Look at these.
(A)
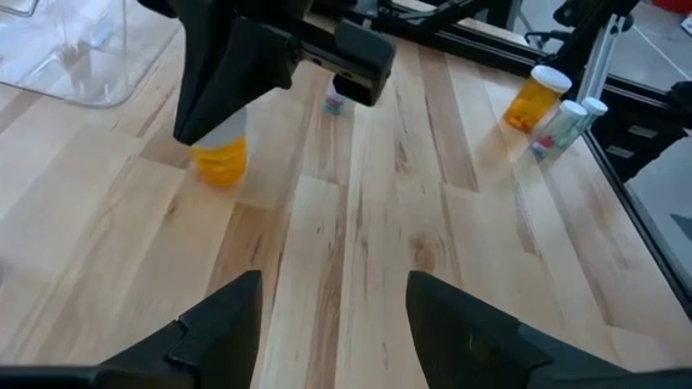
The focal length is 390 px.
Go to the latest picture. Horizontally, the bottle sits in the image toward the left.
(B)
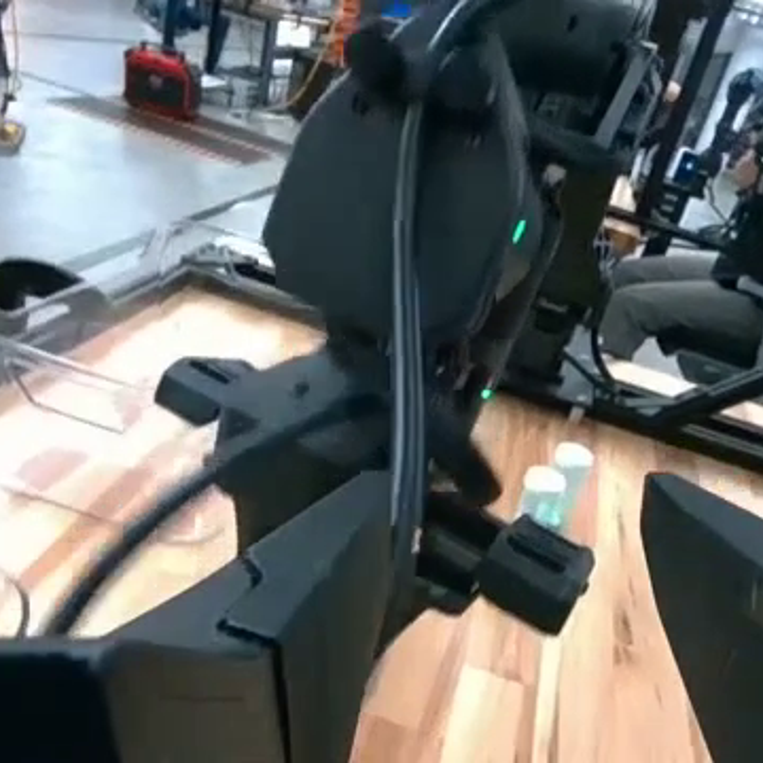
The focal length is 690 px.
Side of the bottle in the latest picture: right.
